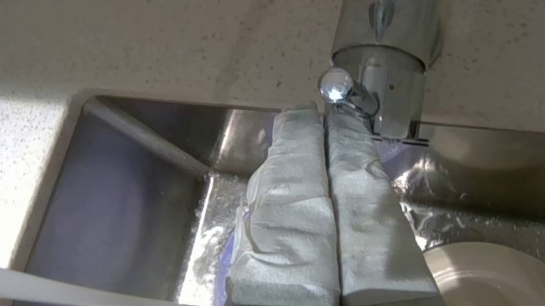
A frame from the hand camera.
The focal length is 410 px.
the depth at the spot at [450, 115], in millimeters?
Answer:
239 millimeters
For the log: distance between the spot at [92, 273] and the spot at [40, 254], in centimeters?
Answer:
6.0 centimeters
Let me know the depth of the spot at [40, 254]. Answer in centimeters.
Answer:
33.1 centimeters
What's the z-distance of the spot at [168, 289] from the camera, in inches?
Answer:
18.8 inches
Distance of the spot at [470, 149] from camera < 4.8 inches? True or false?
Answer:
False
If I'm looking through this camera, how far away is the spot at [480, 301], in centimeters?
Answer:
36.1 centimeters
